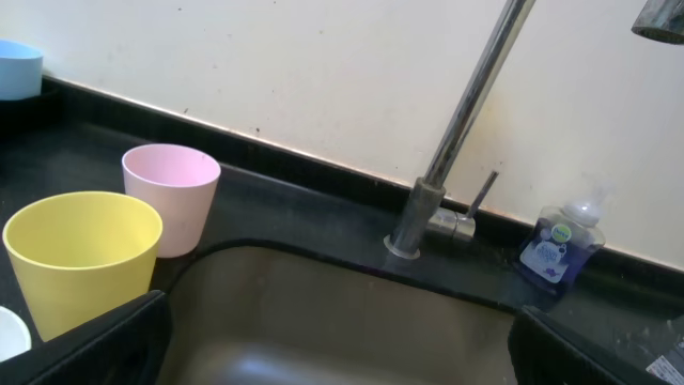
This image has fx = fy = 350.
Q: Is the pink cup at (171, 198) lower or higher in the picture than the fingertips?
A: higher
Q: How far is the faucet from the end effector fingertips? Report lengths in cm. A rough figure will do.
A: roughly 30 cm
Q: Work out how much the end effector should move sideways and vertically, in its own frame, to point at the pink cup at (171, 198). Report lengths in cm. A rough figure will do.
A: 14 cm to the left, 5 cm down
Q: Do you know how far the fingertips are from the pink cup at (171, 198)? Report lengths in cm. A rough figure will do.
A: roughly 22 cm
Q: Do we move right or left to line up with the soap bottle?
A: right
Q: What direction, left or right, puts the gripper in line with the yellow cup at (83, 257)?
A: left
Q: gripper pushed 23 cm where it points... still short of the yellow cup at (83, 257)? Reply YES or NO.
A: NO
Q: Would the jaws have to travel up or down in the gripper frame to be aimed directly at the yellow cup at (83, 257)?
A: down
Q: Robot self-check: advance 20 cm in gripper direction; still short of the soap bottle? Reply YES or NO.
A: YES
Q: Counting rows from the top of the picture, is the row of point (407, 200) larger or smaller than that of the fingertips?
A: smaller
